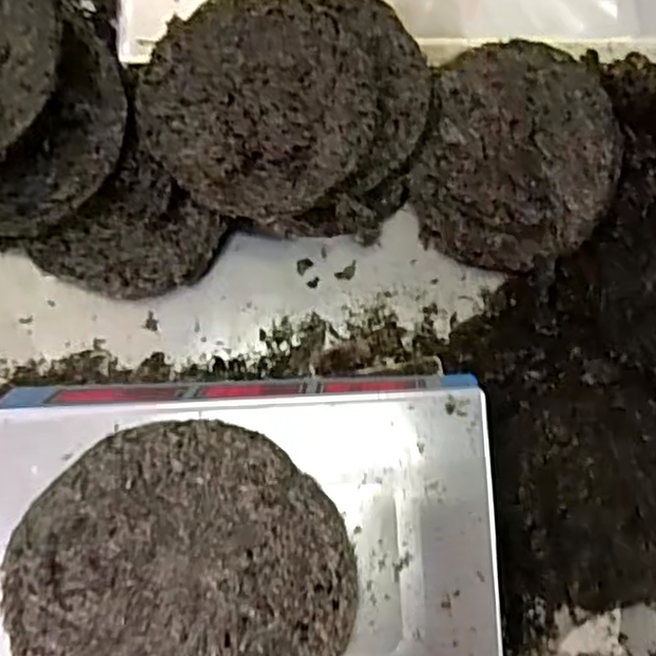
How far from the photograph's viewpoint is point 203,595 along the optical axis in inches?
16.65

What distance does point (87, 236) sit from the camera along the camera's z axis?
2.239 feet

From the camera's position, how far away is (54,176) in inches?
26.58

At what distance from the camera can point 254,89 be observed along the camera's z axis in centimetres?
63.4

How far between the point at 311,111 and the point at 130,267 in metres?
0.21

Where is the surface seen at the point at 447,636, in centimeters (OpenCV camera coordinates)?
(7.6, 19.8, 41.7)

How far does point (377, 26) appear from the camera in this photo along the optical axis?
662 millimetres

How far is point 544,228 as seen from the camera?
0.63 metres

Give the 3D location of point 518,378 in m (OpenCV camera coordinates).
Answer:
(0.178, 0.047, 0.624)

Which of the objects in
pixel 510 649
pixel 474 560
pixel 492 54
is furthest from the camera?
pixel 492 54

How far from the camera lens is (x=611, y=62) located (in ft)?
2.21

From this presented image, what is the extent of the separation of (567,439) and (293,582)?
30.6 centimetres

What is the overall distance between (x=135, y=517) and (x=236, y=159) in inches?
12.62

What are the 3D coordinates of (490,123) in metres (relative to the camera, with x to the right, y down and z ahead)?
(0.149, -0.181, 0.636)

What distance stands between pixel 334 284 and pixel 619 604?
400mm

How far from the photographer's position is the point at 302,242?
0.68 metres

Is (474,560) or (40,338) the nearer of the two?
(474,560)

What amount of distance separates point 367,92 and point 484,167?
0.394ft

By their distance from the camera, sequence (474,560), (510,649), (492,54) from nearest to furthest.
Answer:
(474,560) → (510,649) → (492,54)

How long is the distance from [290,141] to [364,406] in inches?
10.77

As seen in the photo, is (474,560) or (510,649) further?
(510,649)

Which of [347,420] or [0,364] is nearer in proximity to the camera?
[347,420]

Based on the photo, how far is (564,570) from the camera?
0.58 metres
